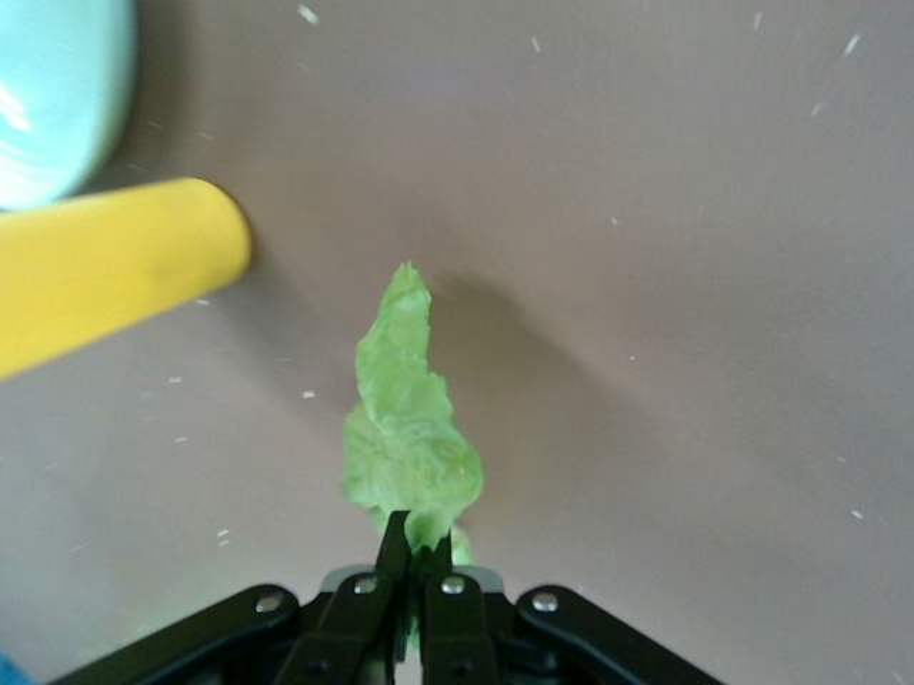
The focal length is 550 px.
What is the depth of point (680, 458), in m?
0.203
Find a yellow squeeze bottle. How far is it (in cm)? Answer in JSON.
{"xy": [100, 263], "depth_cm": 18.0}
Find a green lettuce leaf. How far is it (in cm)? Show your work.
Location: (410, 463)
Edges: (368, 333), (432, 547)
Size in the image = √((432 − 368)² + (547 − 333)²) = 223 px
Real size ≈ 5.9 cm
Depth = focal length × real size / size in the image = 550 × 5.9 / 223 = 14.6 cm
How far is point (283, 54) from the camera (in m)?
0.200
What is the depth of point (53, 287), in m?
0.165
